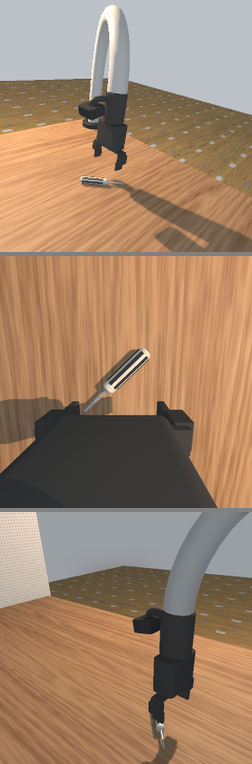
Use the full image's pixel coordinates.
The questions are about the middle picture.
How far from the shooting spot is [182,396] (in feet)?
0.620

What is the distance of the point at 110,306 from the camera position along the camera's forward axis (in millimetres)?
172

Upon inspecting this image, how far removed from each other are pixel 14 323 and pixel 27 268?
6.4cm

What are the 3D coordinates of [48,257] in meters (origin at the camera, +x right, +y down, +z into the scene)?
(-0.087, -0.141, 0.165)

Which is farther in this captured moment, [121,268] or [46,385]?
[46,385]

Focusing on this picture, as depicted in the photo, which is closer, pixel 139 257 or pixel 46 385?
pixel 139 257

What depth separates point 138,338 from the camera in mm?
178

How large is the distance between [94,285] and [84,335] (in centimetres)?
5.7

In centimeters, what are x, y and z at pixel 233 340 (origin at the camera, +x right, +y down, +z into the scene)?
(13.0, -5.1, 17.6)

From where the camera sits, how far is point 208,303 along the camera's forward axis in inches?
6.68

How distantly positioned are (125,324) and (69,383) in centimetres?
10.3

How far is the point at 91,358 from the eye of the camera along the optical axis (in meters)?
0.183

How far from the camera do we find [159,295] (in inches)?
6.67

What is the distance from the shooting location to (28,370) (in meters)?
0.187

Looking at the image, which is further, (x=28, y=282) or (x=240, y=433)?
(x=240, y=433)

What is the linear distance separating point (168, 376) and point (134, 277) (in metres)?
0.123

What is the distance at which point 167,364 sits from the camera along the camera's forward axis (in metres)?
0.183
